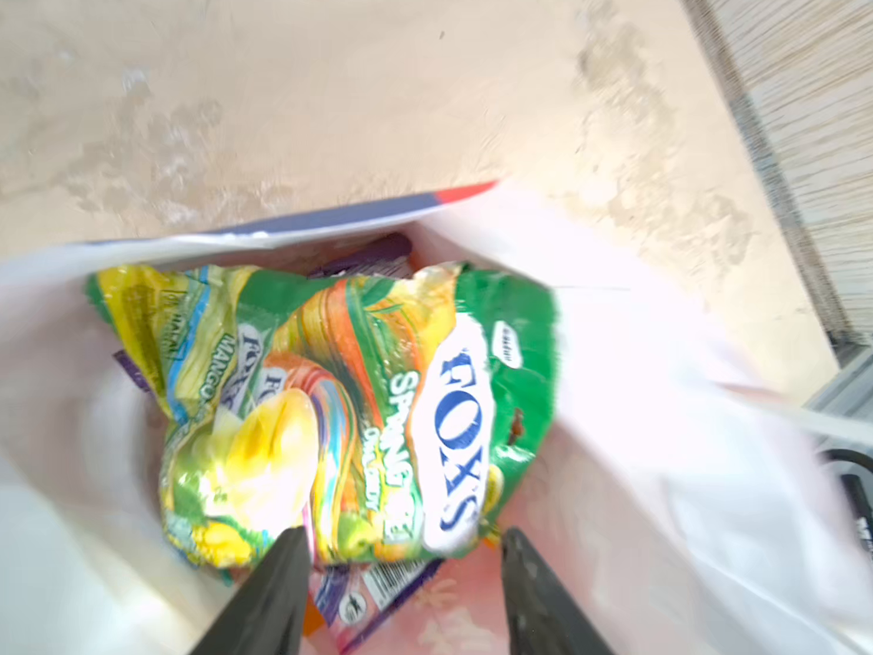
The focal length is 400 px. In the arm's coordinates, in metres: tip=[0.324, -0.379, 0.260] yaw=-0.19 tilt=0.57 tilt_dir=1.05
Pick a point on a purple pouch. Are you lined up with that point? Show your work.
Purple pouch: pixel (384, 585)
Going straight down, the gripper lands at: (371, 490)
Gap right in the picture ≈ 0.011 m
Gap up in the picture ≈ -0.050 m
Picture right, in the arm's axes = (cos(yaw), sin(yaw)) = (cos(-0.19), sin(-0.19)) = (0.982, -0.189)
Picture up, in the arm's axes = (-sin(yaw), cos(yaw)) = (0.189, 0.982)
Move = gap right · picture right + gap up · picture up = 0.011 · (0.982, -0.189) + (-0.050) · (0.189, 0.982) = (0.001, -0.051) m
Target = tip + move = (0.324, -0.379) + (0.001, -0.051) = (0.325, -0.430) m
Length of the move = √(0.001² + (-0.051)²) = 0.051 m
Lined up (within 0.02 m)? 0.051 ≥ 0.02, so no
